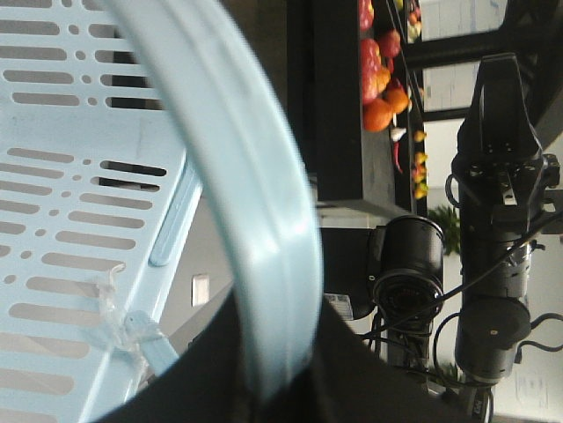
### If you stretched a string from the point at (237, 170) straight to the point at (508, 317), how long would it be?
38.1 centimetres

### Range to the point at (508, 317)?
37.0 centimetres

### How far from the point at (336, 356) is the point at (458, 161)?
30.8 centimetres

